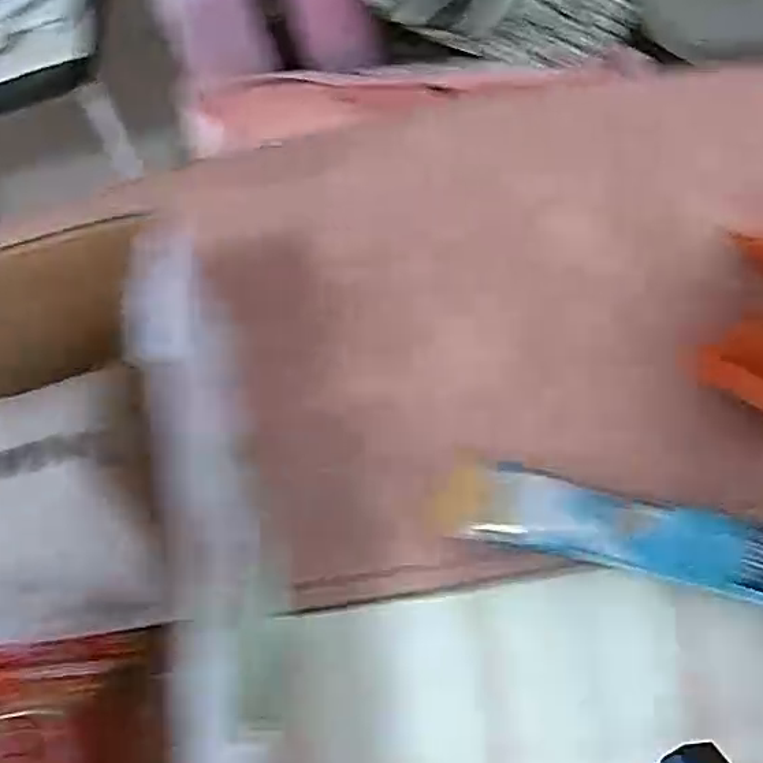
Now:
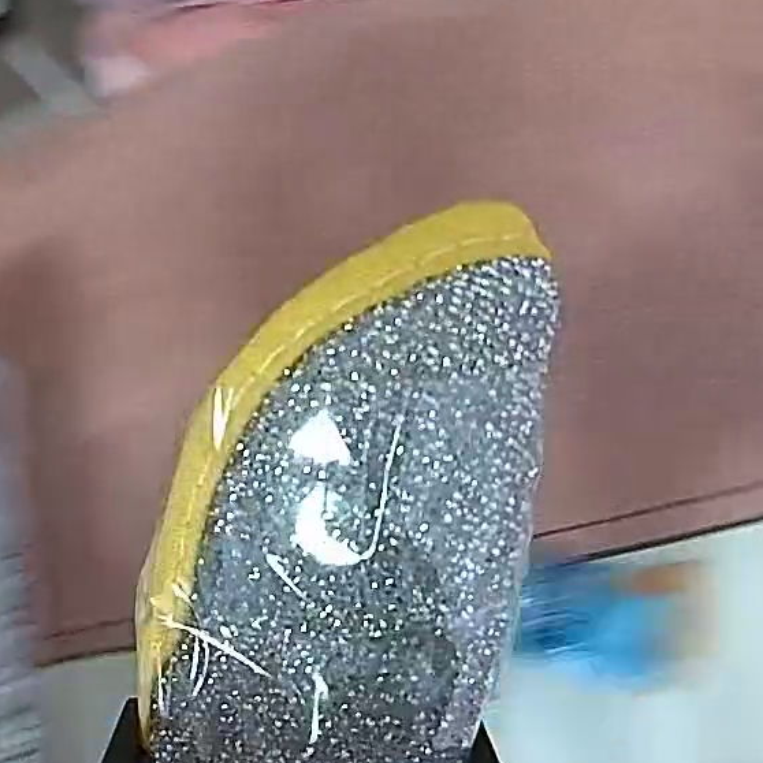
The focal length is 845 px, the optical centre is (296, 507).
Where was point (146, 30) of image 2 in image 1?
[234, 96]
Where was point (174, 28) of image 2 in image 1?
[260, 97]
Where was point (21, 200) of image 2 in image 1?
[260, 198]
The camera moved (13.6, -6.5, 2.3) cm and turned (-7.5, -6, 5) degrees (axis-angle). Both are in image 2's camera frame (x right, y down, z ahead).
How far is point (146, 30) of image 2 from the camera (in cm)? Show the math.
Same point in image 1: (234, 96)
Lens distortion: too large to triangulate
Depth ~ 81.5 cm
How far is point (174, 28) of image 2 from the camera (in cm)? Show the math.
Same point in image 1: (260, 97)
Lens distortion: too large to triangulate
Depth ~ 81.1 cm
